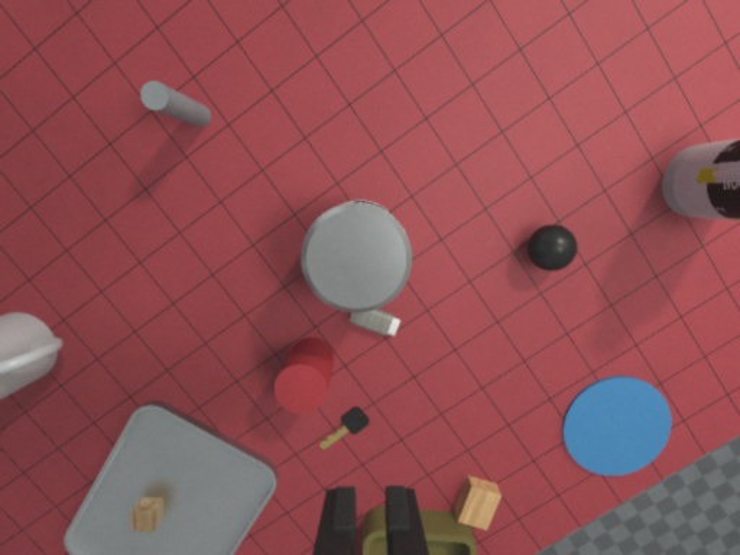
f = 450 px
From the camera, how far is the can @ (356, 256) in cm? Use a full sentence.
Measured from the camera, the can @ (356, 256) is 29 cm away.
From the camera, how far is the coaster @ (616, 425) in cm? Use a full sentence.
Measured from the camera, the coaster @ (616, 425) is 43 cm away.
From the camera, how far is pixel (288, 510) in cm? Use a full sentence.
Measured from the camera, pixel (288, 510) is 45 cm away.
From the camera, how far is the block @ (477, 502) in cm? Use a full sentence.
Measured from the camera, the block @ (477, 502) is 43 cm away.
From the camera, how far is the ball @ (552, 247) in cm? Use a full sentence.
Measured from the camera, the ball @ (552, 247) is 36 cm away.
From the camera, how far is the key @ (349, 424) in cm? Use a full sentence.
Measured from the camera, the key @ (349, 424) is 43 cm away.
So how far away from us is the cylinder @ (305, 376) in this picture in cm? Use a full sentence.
In camera coordinates, the cylinder @ (305, 376) has a depth of 35 cm.
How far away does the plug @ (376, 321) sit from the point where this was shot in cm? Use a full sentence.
The plug @ (376, 321) sits 40 cm from the camera.
